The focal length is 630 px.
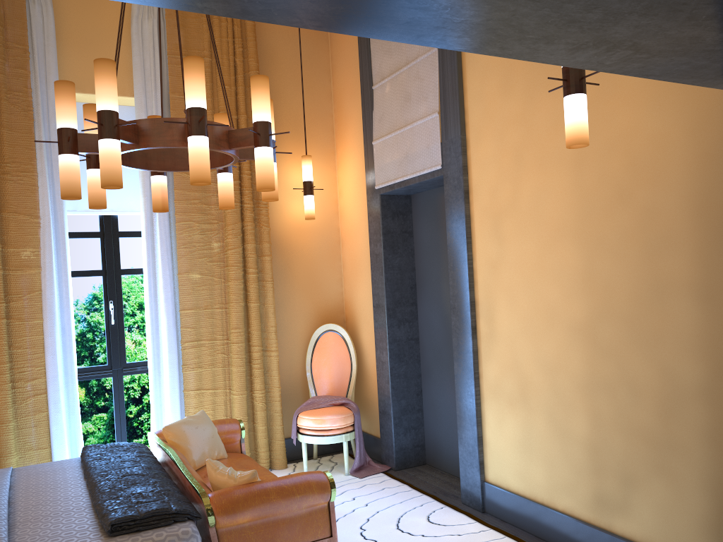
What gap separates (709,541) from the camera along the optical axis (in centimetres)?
262

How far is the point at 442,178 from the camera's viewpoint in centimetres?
422

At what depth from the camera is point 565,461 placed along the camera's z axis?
333cm

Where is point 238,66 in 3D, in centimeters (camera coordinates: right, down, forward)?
(-98, -173, 499)

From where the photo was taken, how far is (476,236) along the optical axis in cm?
389

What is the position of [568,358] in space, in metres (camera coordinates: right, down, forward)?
(1.08, 0.39, 3.27)

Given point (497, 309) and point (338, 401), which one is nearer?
point (497, 309)

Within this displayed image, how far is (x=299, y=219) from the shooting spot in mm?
5422

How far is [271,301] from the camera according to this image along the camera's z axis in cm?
507

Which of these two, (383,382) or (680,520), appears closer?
(680,520)

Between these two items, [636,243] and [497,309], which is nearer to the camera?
[636,243]

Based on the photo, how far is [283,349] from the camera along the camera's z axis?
5.33m

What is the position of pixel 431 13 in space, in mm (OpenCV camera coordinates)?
(160, -624, 1444)

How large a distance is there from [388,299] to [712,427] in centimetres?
265

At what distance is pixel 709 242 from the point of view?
2.55 meters

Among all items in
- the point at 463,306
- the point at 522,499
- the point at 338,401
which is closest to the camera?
the point at 522,499

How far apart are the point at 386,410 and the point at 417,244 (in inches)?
52.5

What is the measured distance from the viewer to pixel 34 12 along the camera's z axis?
4.41 m

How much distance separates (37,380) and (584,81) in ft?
12.9

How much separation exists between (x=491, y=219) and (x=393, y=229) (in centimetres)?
127

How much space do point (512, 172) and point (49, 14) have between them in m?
3.46

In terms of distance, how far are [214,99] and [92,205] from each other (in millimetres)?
2063

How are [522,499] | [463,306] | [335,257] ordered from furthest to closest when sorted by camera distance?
1. [335,257]
2. [463,306]
3. [522,499]
